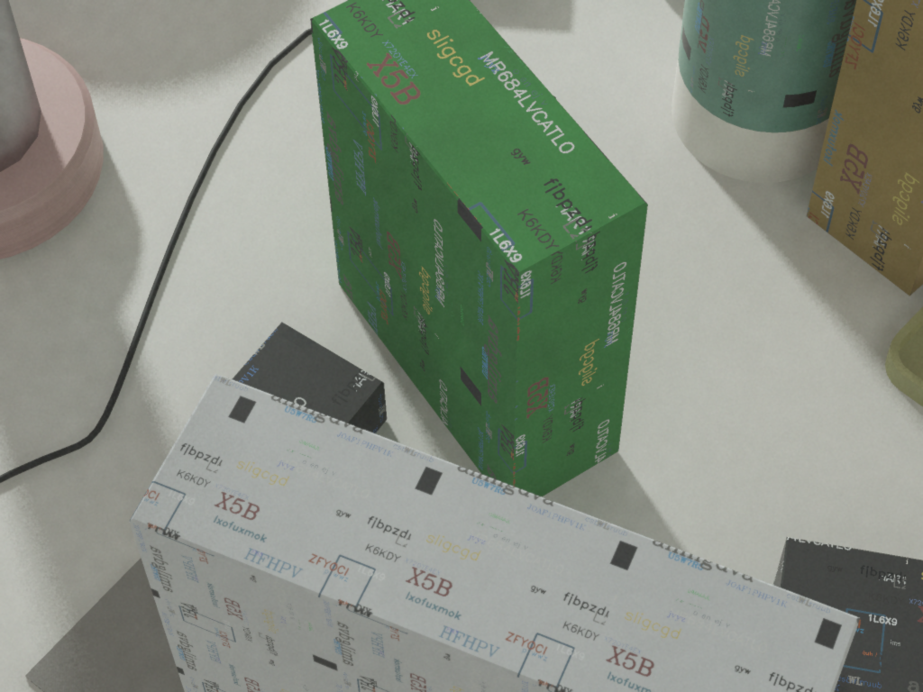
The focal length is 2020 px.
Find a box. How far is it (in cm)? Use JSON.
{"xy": [479, 234], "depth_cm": 75.1}
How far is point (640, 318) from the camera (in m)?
0.95
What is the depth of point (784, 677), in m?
0.53
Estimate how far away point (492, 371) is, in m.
0.82
